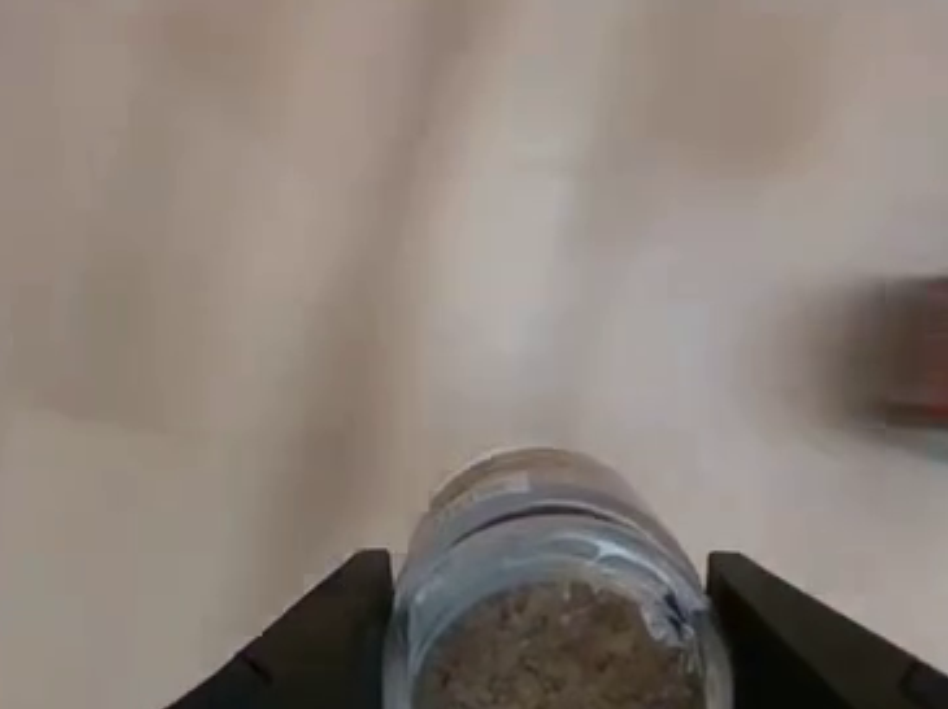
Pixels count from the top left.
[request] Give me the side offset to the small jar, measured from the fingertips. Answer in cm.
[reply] left: 0.2 centimeters
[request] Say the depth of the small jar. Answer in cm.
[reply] 8.6 centimeters
